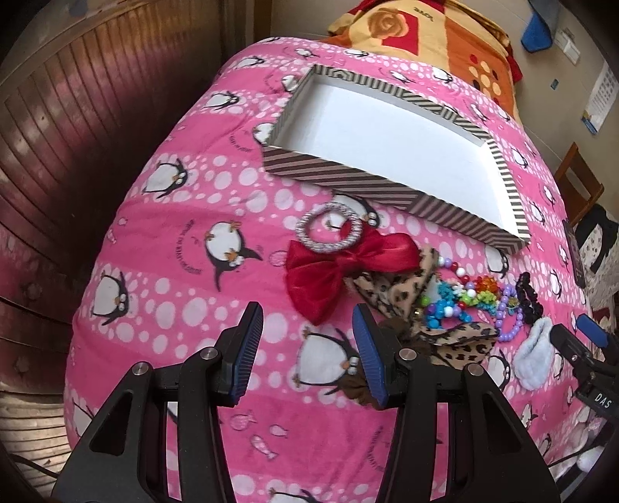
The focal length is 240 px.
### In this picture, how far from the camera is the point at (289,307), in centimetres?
18 centimetres

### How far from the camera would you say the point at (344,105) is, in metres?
0.29 metres

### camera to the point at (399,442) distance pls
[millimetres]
43 millimetres

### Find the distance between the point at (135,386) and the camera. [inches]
2 inches

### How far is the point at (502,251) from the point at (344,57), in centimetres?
45 centimetres

